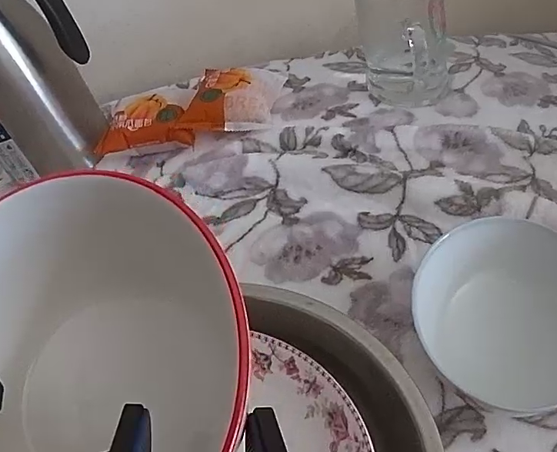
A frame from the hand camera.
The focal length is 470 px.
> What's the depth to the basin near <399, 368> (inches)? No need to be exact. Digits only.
8
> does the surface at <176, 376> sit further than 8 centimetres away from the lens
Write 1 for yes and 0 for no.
1
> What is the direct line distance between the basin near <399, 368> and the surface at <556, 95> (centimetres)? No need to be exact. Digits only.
36
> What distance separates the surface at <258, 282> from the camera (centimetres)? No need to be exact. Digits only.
33
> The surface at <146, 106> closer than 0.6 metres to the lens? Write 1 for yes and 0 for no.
1
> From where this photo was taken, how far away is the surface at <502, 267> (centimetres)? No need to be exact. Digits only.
26
